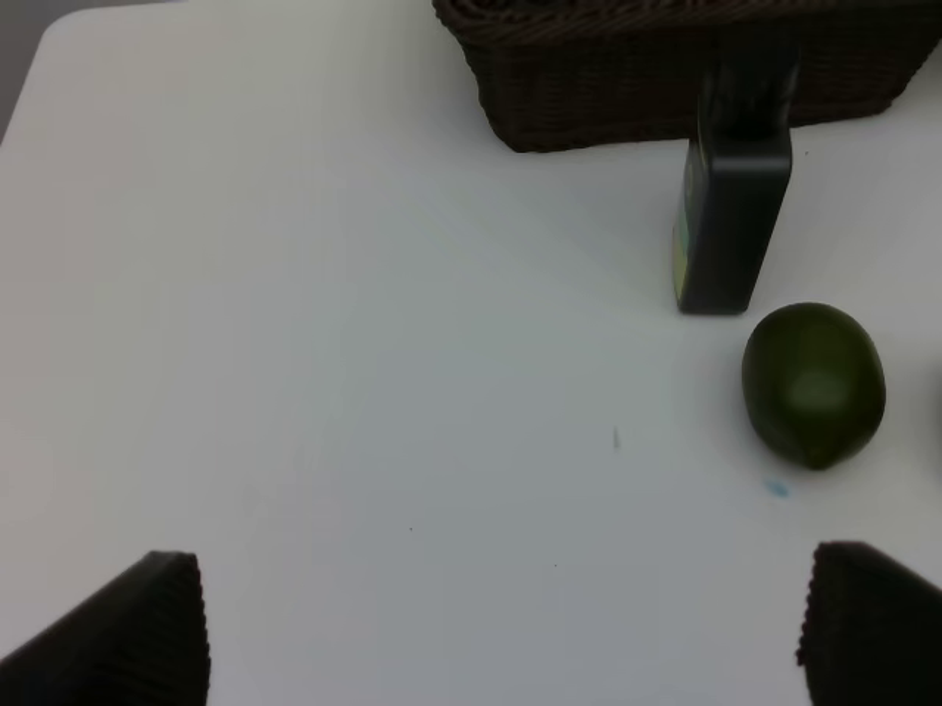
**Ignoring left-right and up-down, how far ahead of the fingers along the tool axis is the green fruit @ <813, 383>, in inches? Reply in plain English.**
The approach depth from the fingertips to the green fruit @ <813, 383> is about 9.1 in.

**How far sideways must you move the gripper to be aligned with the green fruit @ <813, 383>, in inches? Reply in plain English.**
In the left-right direction, the green fruit @ <813, 383> is displaced from the claw by 5.3 in right.

